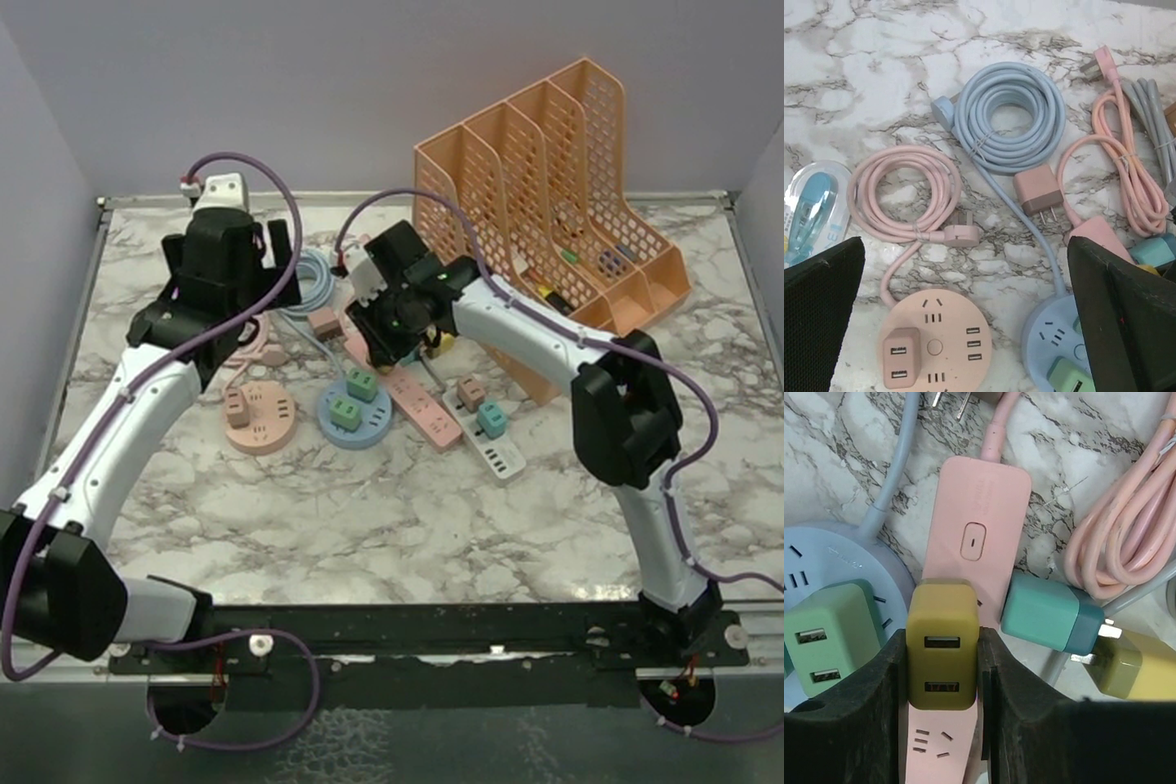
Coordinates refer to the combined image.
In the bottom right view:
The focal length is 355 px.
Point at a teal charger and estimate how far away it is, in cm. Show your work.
Pixel: (1047, 616)
Endpoints: (1006, 599), (1099, 630)
Span in pixels = sqrt((1099 - 1006)**2 + (630 - 599)**2) = 98 px
True span ~ 4.6 cm
Distance from the camera = focal length * true span / span in pixels = 355 * 4.6 / 98 = 16.7 cm
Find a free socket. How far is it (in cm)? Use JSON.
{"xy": [934, 743], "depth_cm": 20.6}
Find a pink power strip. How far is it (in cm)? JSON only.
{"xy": [973, 531], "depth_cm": 17.1}
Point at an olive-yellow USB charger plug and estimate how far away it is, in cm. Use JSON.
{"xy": [942, 637], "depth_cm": 12.4}
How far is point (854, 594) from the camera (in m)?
0.158
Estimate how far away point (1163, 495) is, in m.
0.175
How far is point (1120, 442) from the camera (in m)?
0.183
